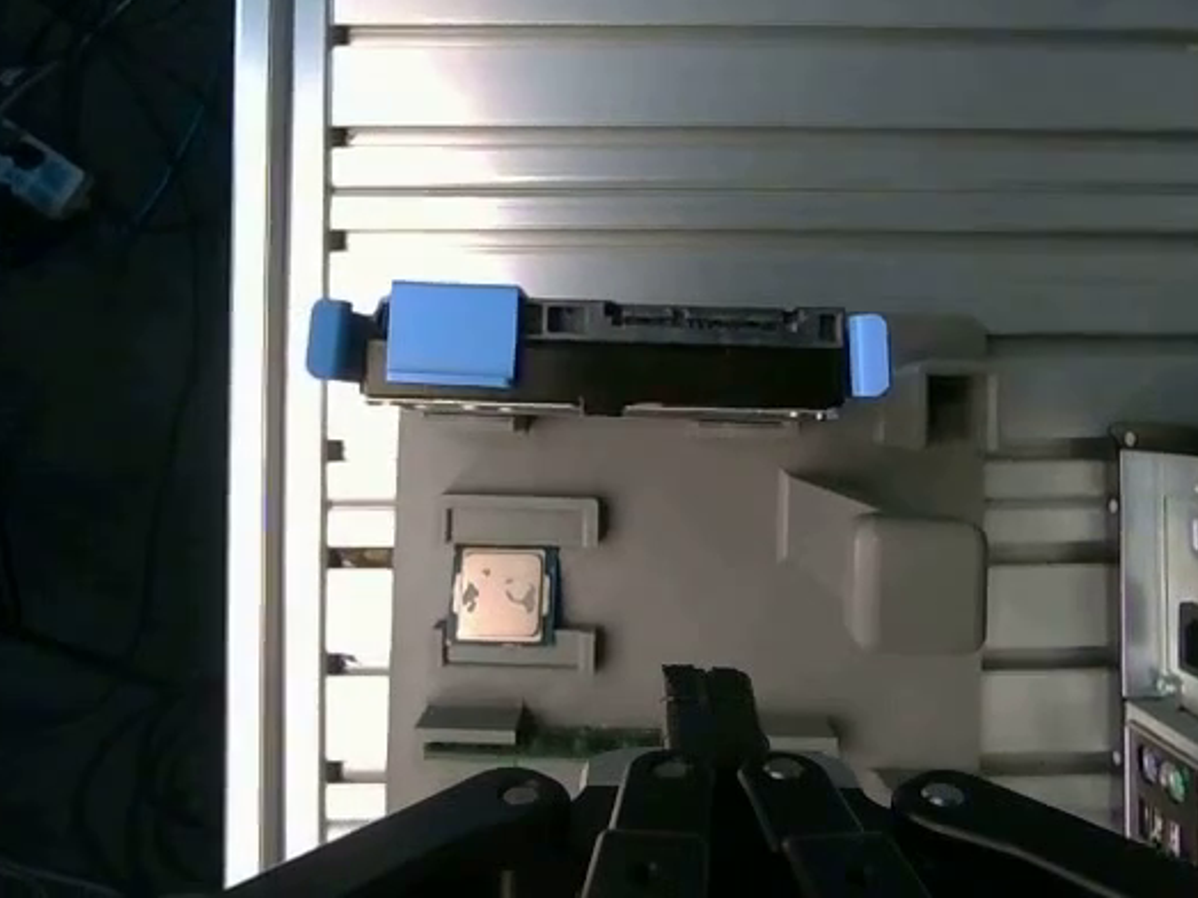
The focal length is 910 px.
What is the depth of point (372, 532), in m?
0.34
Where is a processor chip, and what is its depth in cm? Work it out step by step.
Location: (498, 601)
Endpoints: (454, 595), (548, 595)
Apparent span = 548 − 454 = 94 px
Real span ≈ 3.3 cm
Distance from the camera = focal length × real span / apparent span = 910 × 3.3 / 94 = 31.9 cm
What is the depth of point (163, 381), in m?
1.13
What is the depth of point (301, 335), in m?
0.34
